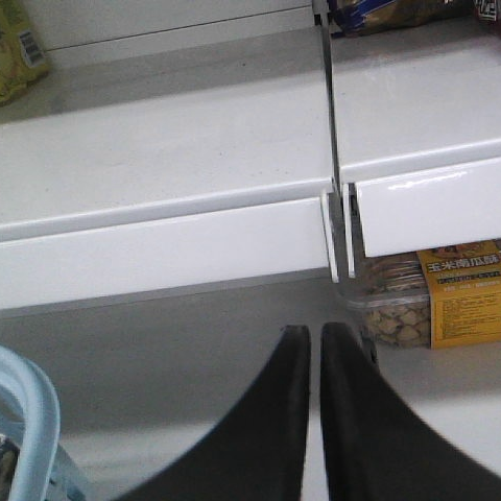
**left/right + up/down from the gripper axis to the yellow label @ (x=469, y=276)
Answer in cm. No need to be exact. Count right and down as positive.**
[14, 13]

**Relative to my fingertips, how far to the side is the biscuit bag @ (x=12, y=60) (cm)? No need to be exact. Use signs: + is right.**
-24

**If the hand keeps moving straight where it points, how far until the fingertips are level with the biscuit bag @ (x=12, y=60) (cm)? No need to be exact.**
36

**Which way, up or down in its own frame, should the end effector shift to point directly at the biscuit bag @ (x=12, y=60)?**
up

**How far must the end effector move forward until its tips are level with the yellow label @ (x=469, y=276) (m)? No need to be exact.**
0.31

